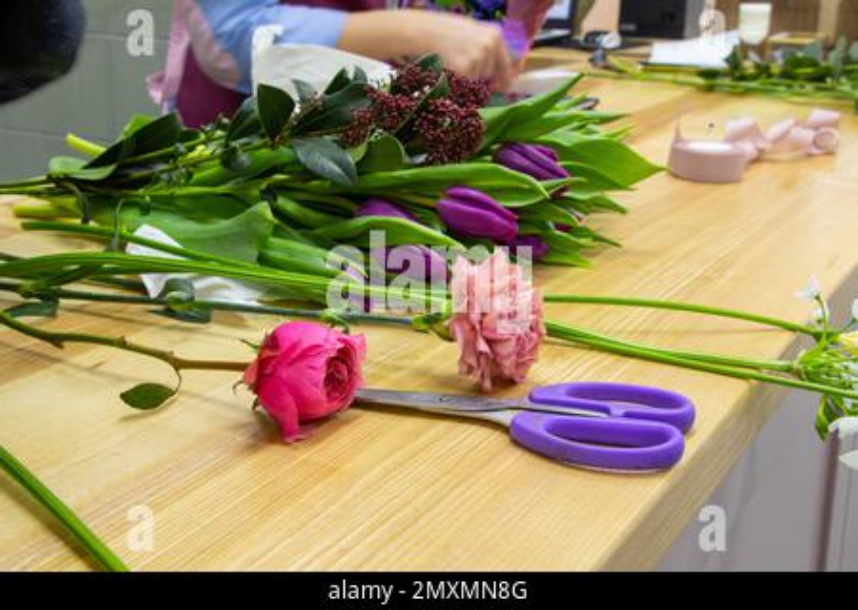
The distance from the camera to the pink ribbon at (786, 136) is 183.6cm.
Measured from the camera, the green stem at (685, 307) is 114.8cm away.
The distance of the green leaf at (452, 180) from pixel (569, 426) is about 31.2cm.
The picture puts the green leaf at (452, 180) at a depth of 125.6cm.
Along the optical axis, the spool of ribbon at (754, 147) is offset behind the scissors at (572, 422) by 80.2cm.
